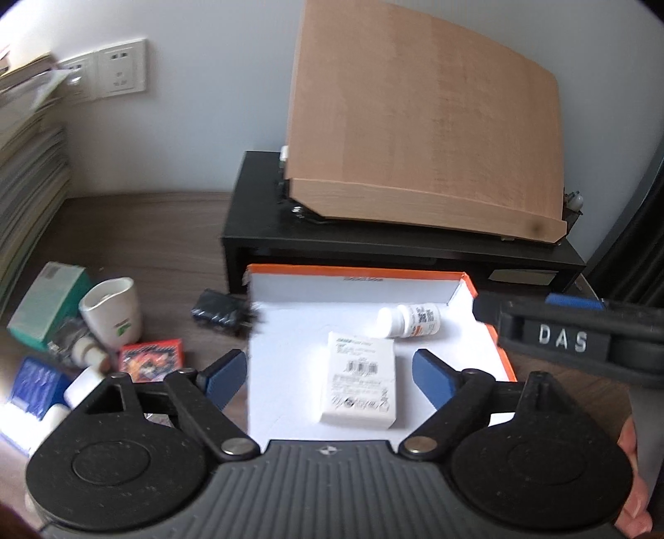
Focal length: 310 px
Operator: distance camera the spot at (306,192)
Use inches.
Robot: 10.6 inches.
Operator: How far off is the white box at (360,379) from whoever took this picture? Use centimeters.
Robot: 23.3 centimeters.
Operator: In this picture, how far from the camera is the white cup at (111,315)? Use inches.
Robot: 8.2 inches.
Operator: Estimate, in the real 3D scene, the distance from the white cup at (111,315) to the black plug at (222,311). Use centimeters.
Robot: 10.1 centimeters.
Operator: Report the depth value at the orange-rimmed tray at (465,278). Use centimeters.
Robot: 31.0 centimeters.
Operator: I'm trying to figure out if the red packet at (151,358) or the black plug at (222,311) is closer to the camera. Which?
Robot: The red packet.
